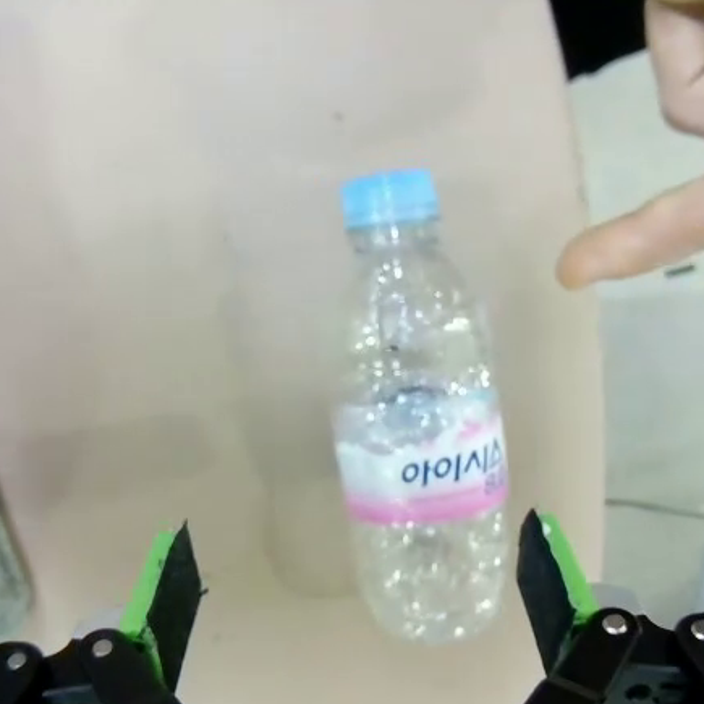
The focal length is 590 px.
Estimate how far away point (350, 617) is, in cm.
24.7
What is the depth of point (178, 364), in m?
0.222
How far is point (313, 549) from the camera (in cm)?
24.0
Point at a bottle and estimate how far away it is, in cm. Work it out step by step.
Pixel: (418, 426)
Opposite edges: (334, 420), (495, 395)
Size in the image = √((495 - 334)² + (420 - 395)²) = 163 px
Real size ≈ 5.4 cm
Distance = focal length × real size / size in the image = 590 × 5.4 / 163 = 19.5 cm
